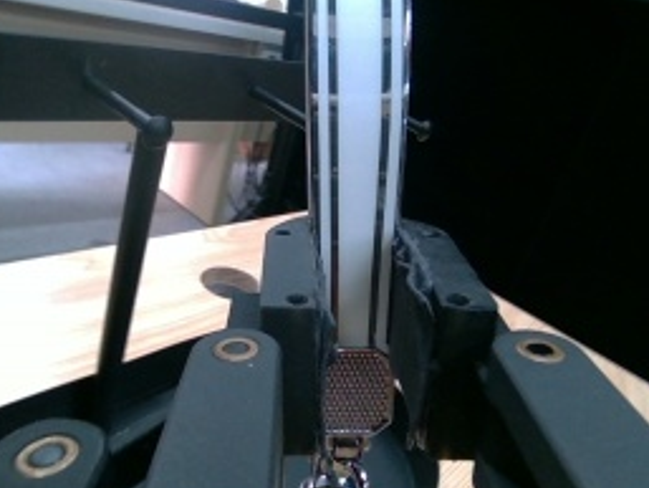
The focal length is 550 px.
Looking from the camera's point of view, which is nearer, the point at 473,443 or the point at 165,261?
the point at 473,443

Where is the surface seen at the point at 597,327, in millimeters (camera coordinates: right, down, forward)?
(591, 182, 1213)

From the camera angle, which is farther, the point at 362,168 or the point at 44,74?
the point at 44,74

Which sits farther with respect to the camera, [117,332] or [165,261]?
[165,261]

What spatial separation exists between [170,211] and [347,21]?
6.905ft

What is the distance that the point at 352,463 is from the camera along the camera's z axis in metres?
0.100

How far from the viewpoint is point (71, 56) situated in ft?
0.503

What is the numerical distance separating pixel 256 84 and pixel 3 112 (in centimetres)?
8.9

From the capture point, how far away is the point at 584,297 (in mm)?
1224

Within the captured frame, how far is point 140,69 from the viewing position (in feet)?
0.558

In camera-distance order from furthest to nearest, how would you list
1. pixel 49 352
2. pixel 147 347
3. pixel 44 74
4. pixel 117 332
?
pixel 147 347 > pixel 49 352 > pixel 117 332 > pixel 44 74

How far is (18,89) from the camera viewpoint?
0.483 feet

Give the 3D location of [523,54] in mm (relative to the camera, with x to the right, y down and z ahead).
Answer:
(441, -420, 1248)

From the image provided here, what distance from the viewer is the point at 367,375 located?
0.096 metres

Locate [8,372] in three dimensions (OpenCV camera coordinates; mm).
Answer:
(-171, 70, 285)

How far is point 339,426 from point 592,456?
1.95 inches

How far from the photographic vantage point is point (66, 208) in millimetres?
1885

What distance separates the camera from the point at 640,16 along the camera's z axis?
1100 millimetres

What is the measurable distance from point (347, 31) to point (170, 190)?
2.224 meters

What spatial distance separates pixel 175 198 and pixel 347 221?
219.7 centimetres

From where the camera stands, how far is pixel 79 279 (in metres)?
0.382

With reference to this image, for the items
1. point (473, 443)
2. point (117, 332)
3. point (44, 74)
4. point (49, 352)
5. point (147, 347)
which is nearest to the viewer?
point (473, 443)

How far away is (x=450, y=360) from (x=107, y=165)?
2.489 metres
